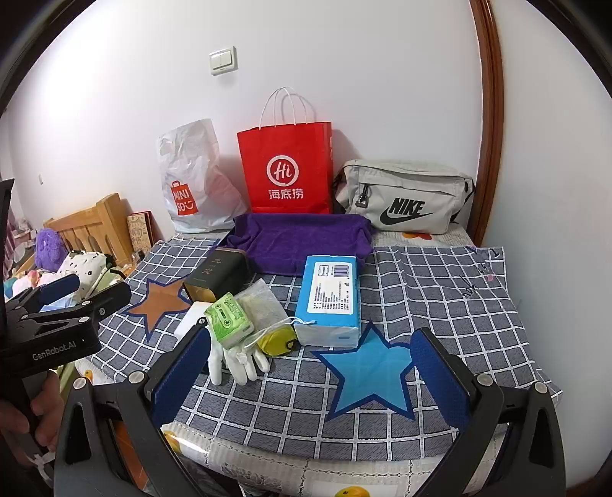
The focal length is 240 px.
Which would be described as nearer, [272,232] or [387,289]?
[387,289]

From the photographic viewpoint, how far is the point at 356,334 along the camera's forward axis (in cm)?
31.3

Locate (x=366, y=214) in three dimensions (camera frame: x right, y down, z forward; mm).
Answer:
(144, -118, 590)

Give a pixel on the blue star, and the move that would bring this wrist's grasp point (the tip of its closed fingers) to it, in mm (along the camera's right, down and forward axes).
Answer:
(369,373), offset (79, 119, 162)

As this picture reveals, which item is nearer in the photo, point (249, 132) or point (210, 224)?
point (249, 132)

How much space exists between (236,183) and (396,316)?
0.643 metres

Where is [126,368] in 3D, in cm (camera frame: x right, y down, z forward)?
(-32.2, 19.0, 28.5)

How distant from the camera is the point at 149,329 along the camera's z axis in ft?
1.194

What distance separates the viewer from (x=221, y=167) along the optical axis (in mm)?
708

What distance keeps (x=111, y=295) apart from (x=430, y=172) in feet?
2.142

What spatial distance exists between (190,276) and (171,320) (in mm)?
97

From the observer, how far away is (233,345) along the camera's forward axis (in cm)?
29.5

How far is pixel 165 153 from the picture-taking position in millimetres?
495

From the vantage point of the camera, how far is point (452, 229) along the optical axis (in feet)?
1.966

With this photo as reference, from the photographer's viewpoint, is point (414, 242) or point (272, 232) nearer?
point (414, 242)

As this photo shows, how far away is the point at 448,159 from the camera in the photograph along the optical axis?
587mm

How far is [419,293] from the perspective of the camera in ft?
1.313

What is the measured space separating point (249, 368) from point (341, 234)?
1.291 ft
